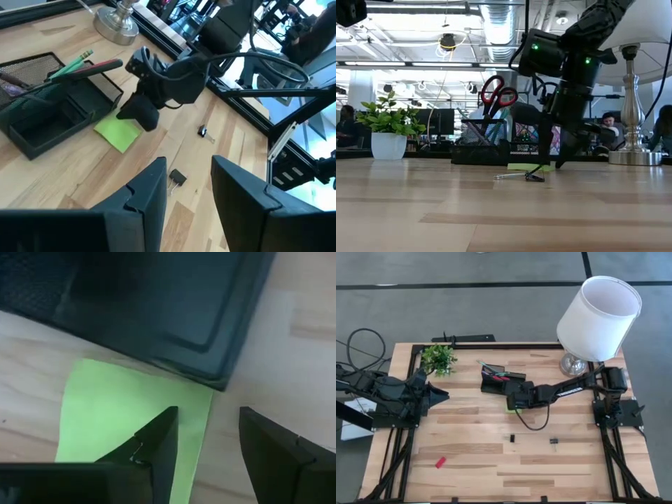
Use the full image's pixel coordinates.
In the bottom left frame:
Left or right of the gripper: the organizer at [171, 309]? Left.
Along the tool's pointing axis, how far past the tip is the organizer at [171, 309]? 11 mm.
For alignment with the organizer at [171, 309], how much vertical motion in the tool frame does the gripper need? Up 46 mm.
